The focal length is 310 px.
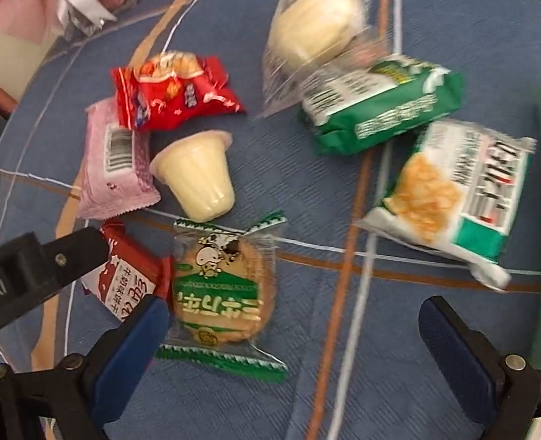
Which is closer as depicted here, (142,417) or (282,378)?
(282,378)

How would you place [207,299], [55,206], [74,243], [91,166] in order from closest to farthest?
1. [74,243]
2. [207,299]
3. [91,166]
4. [55,206]

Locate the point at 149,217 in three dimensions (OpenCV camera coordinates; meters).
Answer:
(-0.077, -0.001, 0.184)

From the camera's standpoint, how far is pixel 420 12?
0.158 metres

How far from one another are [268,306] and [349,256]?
43 mm

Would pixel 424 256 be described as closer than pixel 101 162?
Yes

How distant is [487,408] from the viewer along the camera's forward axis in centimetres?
5.2

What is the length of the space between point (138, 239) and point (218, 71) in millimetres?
125

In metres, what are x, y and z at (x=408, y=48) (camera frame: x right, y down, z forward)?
(0.084, -0.105, 0.153)

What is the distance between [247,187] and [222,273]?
2.04 inches

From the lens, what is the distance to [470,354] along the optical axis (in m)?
0.065

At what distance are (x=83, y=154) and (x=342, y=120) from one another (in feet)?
0.769

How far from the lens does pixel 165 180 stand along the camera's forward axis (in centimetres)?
15.1

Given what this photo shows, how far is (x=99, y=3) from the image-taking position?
272 mm

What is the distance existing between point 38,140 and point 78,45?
0.608ft

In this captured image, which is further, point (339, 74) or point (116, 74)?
point (116, 74)

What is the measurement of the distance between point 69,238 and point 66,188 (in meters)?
0.161

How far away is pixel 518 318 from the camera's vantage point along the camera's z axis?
0.099 meters

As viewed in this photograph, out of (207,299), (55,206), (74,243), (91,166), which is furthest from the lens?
(55,206)

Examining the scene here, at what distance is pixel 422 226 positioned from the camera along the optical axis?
0.344ft

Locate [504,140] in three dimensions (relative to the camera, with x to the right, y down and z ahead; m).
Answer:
(0.102, -0.034, 0.101)

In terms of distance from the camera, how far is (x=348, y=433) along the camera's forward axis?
0.112 meters

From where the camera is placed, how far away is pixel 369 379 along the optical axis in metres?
0.117
